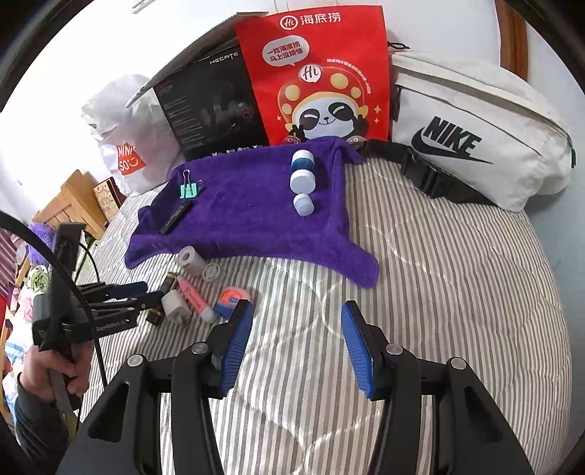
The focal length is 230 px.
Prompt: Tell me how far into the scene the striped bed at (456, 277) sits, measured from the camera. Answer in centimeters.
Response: 20.4 cm

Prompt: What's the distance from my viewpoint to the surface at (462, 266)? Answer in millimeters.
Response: 210 mm

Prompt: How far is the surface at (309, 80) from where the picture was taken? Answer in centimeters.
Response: 28.8 cm

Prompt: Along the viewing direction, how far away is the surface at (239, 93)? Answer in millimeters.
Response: 327 mm

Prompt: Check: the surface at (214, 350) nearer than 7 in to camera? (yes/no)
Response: Yes

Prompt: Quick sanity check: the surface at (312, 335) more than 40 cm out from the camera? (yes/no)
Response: No

